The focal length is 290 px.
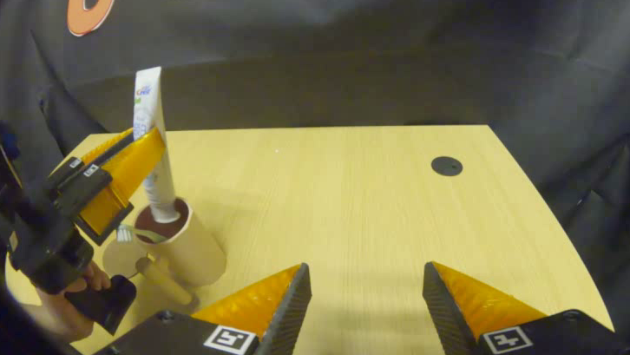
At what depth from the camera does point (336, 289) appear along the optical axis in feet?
0.860

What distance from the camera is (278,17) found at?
0.390m

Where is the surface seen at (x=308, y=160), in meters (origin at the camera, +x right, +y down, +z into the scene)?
(-0.010, -0.031, 0.450)

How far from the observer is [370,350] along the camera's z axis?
7.98 inches

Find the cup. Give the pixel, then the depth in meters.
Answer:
(182, 245), 0.246 meters

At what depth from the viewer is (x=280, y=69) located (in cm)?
45.9

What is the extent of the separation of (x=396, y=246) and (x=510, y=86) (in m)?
0.388

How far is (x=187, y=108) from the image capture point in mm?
556

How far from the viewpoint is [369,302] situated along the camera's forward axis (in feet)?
0.801

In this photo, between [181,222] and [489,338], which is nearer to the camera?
[489,338]

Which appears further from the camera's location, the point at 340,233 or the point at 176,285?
the point at 340,233

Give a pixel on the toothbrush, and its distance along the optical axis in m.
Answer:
[149,234], 0.249 m

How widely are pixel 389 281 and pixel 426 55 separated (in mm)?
382

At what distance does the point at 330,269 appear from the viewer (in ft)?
0.928

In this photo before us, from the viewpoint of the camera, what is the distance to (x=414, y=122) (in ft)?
1.623

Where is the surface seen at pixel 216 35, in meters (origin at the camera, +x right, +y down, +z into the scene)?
(-0.185, -0.277, 0.426)

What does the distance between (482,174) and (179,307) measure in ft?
1.464

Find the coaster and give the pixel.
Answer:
[119,255]

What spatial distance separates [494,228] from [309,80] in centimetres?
38.7

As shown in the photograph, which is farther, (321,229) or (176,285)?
(321,229)

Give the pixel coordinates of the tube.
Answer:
(147, 115)
